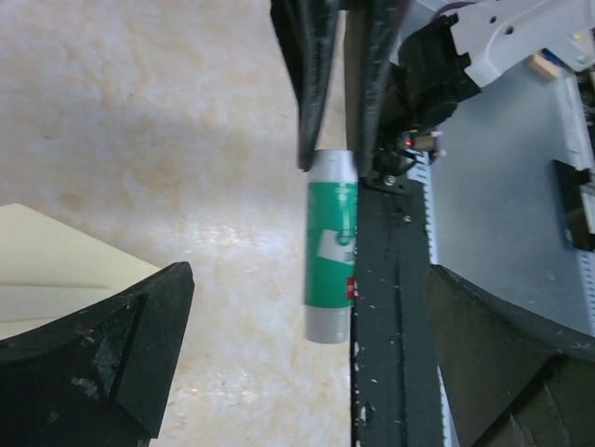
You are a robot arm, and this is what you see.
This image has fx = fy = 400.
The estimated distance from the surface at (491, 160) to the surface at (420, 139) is 0.150 m.
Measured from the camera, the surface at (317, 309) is 0.153 m away.
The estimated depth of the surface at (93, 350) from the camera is 0.083 m.
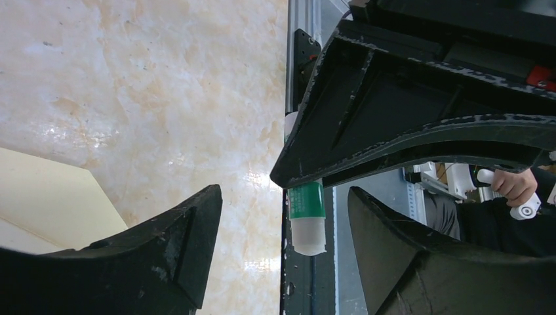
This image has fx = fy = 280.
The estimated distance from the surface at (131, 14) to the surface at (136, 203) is 0.206 m.
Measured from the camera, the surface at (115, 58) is 0.288 m away.
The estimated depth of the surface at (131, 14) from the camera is 0.310 m.
